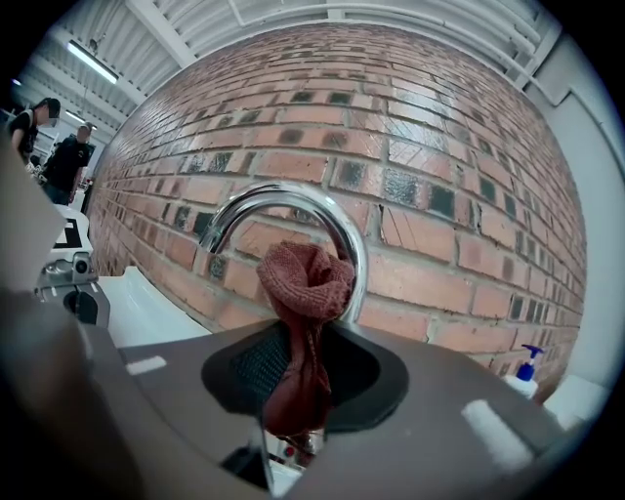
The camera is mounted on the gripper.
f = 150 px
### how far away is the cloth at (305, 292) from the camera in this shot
74 millimeters

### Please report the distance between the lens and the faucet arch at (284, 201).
109 millimeters

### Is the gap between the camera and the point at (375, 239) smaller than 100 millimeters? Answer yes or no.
no

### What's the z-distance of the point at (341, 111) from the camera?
209 millimeters

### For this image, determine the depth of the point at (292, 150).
213 millimeters

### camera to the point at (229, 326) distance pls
197 millimeters

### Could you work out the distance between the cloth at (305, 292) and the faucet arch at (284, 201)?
70 millimeters

